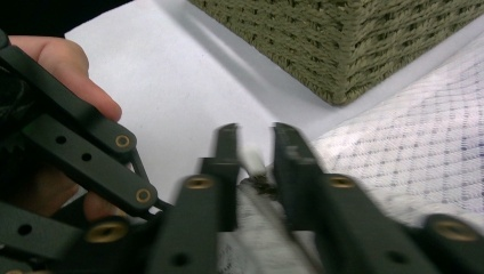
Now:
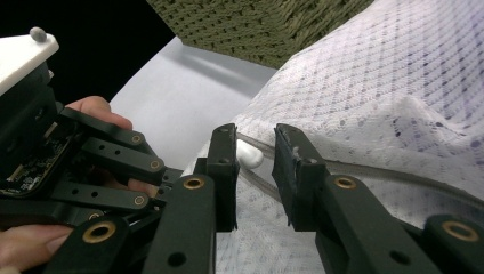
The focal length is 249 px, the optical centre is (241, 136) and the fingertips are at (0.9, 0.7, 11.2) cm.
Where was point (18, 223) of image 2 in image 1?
out of view
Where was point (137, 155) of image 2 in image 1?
[118, 172]
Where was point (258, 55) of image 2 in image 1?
[287, 59]
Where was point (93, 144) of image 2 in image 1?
[45, 129]
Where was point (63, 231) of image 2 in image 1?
out of view
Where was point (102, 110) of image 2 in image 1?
[77, 70]
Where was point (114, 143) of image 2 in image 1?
[85, 138]
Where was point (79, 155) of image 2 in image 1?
[13, 140]
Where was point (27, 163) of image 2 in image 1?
out of view
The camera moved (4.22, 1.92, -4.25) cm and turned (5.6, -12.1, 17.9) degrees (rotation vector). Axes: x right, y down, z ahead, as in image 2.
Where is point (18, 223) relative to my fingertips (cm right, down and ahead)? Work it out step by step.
In image 1: out of view, so can't triangulate
Estimated depth ≈ 12.5 cm
Right of the camera = (x − centre x) × depth / focal length = (18 − 241) × 12.5 / 249 = -11.2 cm
Down from the camera = (y − centre y) × depth / focal length = (223 − 136) × 12.5 / 249 = 4.4 cm
Offset = (right, down, depth) − fingertips = (-11.2, 4.4, 12.5) − (0.9, 0.7, 11.2) = (-12.1, 3.7, 1.3) cm
Would the fingertips close on that exact spot? no
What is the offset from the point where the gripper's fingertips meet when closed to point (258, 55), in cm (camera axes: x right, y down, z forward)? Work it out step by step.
In image 1: (287, 59)
Lens distortion: small
Without the rotation = (287, 59) rotated by (-5.6, 12.1, -17.9) degrees = (318, 63)
Parallax in x = 318 − 258 = 60 px
Pixels from centre = 318 − 241 = 77 px
Depth = (focal length × move right − pixels from centre × move ahead) / parallax = (249 × 4.22 − 77 × (-4.25)) / 60 = (1050.78 − (-327.25)) / 60 = 1378.03 / 60 = 23.0 cm
Right of the camera = (x − centre x) × depth / focal length = (258 − 241) × 23.0 / 249 = 1.6 cm
Down from the camera = (y − centre y) × depth / focal length = (55 − 136) × 23.0 / 249 = -7.5 cm
Offset = (right, down, depth) − fingertips = (1.6, -7.5, 23.0) − (0.9, 0.7, 11.2) = (0.7, -8.2, 11.8) cm
Would the fingertips close on that exact spot? no
